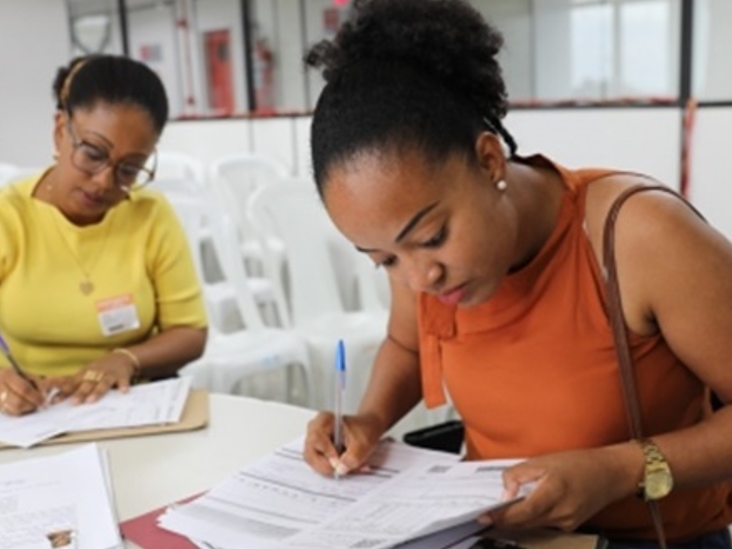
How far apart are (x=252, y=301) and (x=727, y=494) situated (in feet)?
7.19

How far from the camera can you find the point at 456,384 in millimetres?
1181

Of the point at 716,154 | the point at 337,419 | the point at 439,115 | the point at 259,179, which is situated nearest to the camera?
the point at 439,115

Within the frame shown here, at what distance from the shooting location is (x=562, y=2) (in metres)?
7.61

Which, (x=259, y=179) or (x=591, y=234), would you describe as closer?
(x=591, y=234)

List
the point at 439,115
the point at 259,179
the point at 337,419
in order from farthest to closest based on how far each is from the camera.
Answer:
the point at 259,179
the point at 337,419
the point at 439,115

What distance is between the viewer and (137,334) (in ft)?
5.79

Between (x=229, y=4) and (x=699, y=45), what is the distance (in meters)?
5.32

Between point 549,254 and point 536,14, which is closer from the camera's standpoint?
point 549,254

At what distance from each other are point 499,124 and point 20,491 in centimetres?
83

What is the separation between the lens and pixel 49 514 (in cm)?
105

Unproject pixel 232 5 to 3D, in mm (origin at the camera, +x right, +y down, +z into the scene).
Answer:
(-1587, -3192, 9384)

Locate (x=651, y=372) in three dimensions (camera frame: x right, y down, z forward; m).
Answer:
(0.37, 0.13, 1.05)

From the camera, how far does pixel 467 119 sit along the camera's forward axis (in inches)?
38.1

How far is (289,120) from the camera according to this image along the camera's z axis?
561 cm

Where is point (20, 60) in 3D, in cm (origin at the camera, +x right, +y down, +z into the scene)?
(-323, -200, 732)

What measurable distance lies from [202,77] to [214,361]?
26.6 feet

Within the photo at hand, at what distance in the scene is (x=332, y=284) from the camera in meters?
3.25

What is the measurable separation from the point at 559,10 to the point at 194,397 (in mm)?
7127

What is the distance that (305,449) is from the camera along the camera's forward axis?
45.0 inches

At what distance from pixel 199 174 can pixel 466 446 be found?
4147 millimetres

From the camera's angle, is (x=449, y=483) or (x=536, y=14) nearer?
(x=449, y=483)

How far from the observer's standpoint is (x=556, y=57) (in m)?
7.84
